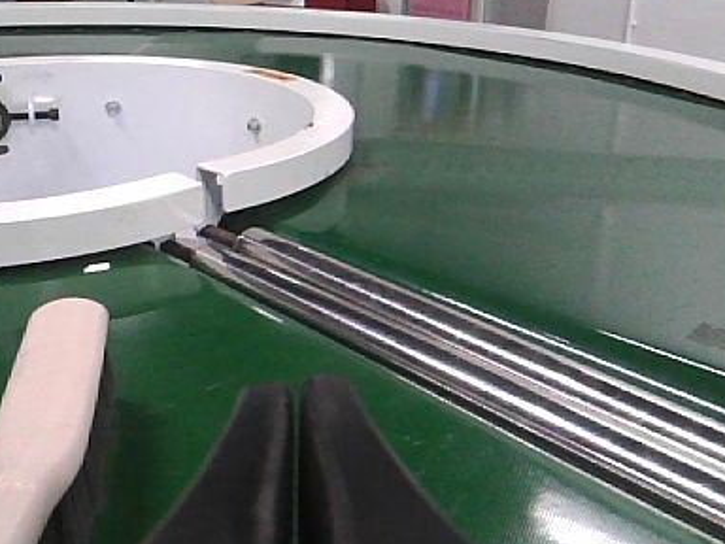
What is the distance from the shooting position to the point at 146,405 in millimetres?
473

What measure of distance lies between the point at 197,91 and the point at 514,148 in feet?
1.306

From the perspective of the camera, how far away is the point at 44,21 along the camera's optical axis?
1582mm

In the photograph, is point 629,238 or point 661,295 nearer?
point 661,295

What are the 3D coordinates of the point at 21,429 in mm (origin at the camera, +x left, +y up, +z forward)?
(127, -59, 345)

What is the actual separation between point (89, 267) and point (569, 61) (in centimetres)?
94.5

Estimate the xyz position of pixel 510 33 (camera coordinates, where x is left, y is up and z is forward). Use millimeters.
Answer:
(-228, 369, 1441)

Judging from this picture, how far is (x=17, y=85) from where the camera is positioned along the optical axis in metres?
1.082

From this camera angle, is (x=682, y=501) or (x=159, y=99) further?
(x=159, y=99)

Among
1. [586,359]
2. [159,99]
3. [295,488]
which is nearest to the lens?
[295,488]

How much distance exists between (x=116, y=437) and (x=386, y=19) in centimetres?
123.9

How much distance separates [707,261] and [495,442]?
0.301 m

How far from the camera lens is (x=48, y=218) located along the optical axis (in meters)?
0.611

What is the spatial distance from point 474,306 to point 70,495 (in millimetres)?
327

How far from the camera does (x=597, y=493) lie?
0.426 meters

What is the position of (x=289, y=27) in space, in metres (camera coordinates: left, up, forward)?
(0.128, 0.436, 1.631)

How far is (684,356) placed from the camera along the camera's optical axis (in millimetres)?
550

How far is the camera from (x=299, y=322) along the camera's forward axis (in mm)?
574

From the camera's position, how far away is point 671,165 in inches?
35.58

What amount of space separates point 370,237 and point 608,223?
191 mm

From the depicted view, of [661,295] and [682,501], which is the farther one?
[661,295]

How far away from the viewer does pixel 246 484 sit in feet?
0.313

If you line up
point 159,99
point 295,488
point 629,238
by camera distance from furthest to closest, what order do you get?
point 159,99
point 629,238
point 295,488
